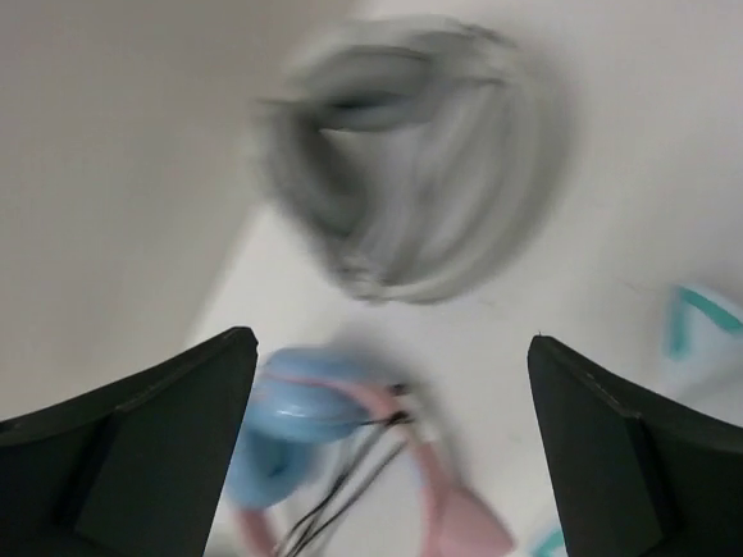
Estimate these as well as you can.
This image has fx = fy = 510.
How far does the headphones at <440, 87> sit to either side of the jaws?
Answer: 25 millimetres right
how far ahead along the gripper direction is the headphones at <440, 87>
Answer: roughly 249 millimetres
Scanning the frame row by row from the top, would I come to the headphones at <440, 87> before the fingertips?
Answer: yes
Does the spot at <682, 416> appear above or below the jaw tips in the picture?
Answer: below
